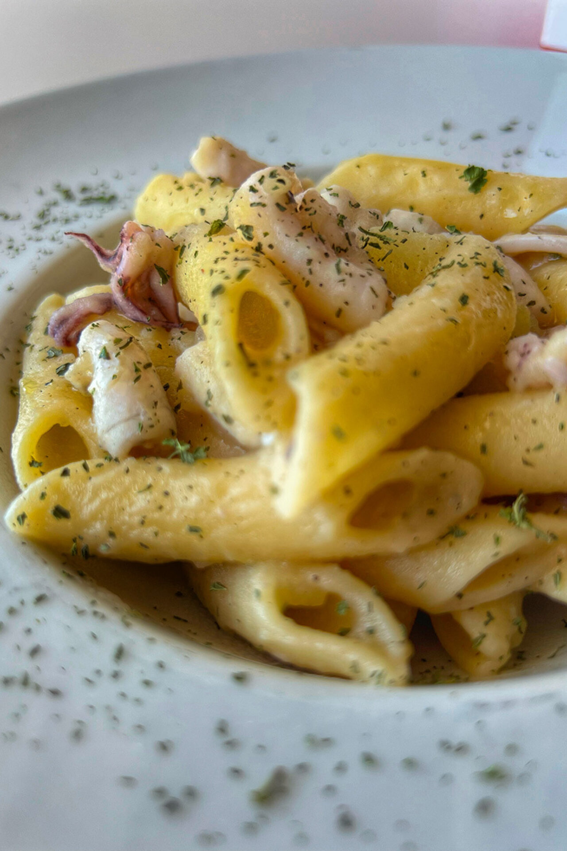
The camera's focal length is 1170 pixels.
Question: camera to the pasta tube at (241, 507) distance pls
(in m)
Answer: Estimated at 0.126 m.

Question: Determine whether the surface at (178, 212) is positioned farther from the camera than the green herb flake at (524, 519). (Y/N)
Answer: Y

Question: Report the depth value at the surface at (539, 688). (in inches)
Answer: I'd say 4.6 in.

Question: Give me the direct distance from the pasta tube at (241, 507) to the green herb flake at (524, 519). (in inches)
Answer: It comes to 1.2 in.

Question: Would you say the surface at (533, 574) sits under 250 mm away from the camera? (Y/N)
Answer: Y

